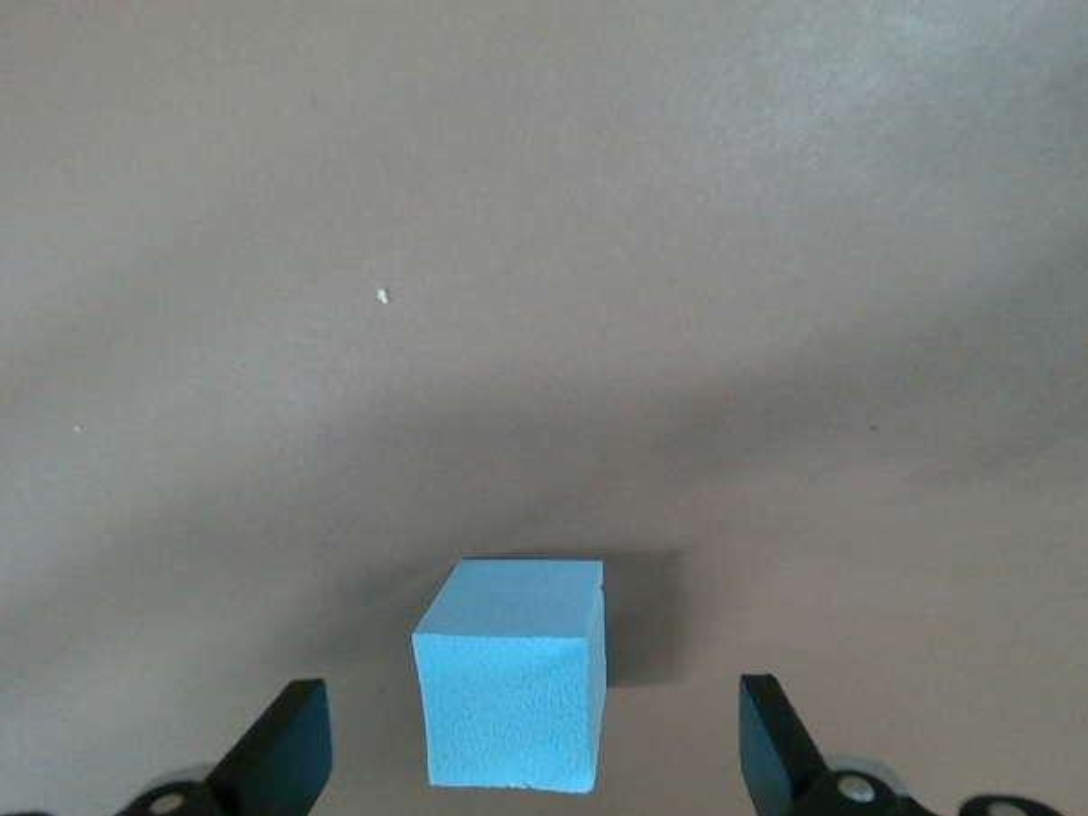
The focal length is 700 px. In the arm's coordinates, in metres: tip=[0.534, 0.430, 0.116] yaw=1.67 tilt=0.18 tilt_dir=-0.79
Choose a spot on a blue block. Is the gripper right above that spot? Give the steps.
Blue block: pixel (511, 636)
Where the gripper would land: (593, 521)
Gap right in the image ≈ -0.019 m
Gap up in the image ≈ -0.016 m
Image right, in the arm's axes = (cos(yaw), sin(yaw)) = (cos(1.67), sin(1.67)) = (-0.099, 0.995)
Image up, in the arm's axes = (-sin(yaw), cos(yaw)) = (-0.995, -0.099)
Move = gap right · image right + gap up · image up = -0.019 · (-0.099, 0.995) + (-0.016) · (-0.995, -0.099) = (0.018, -0.017) m
New position = tip + move = (0.534, 0.430) + (0.018, -0.017) = (0.552, 0.413) m
Length of the move = √(0.018² + (-0.017)²) = 0.025 m
Lined up (within 0.02 m)? 0.025 ≥ 0.02, so no
